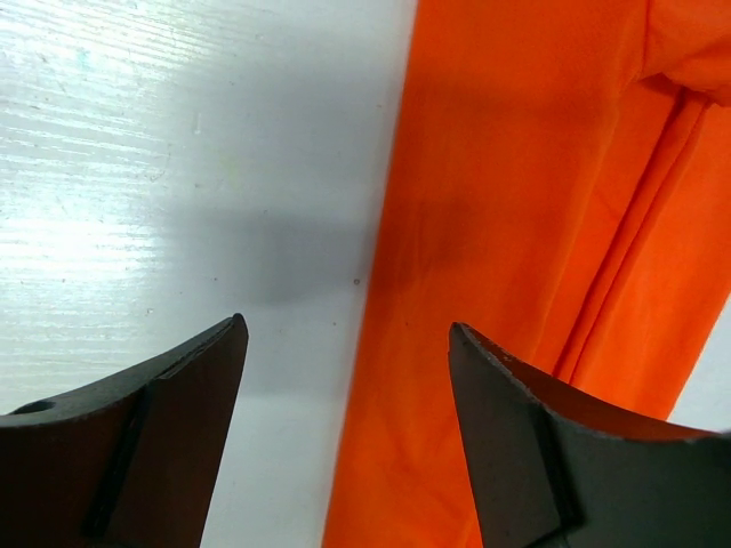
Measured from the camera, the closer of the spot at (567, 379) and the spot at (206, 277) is the spot at (206, 277).
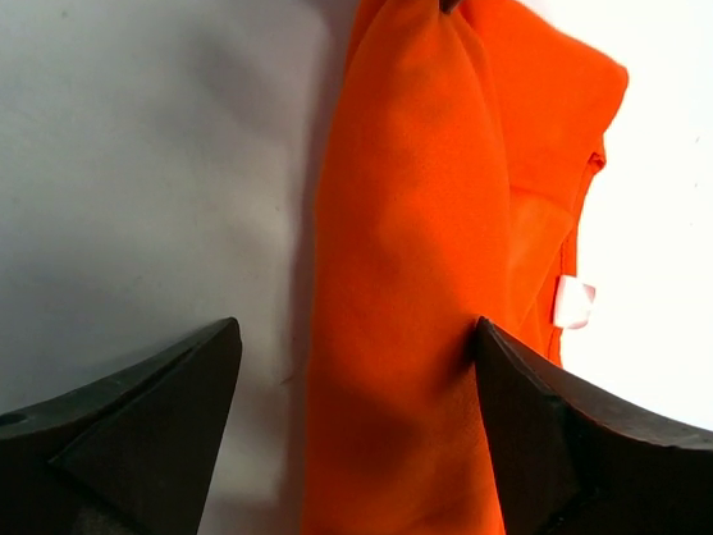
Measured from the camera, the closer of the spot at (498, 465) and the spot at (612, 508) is the spot at (612, 508).
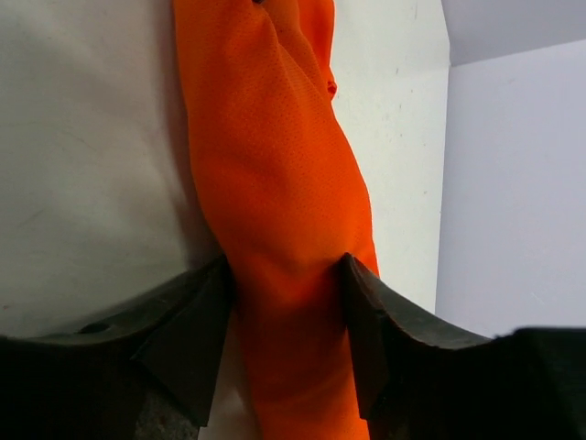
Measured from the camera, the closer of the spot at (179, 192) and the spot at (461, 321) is the spot at (179, 192).
